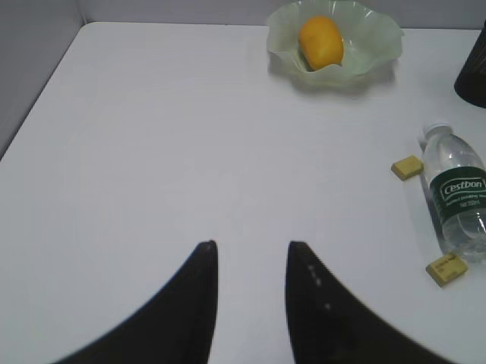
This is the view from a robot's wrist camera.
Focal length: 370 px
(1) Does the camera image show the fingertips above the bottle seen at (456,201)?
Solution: No.
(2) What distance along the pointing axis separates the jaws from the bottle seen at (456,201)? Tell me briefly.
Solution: The bottle seen at (456,201) is 23.6 centimeters ahead.
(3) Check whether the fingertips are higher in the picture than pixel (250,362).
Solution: Yes.
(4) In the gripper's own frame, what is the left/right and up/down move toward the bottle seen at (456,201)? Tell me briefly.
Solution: Move 20.6 centimeters right and 9.1 centimeters down.
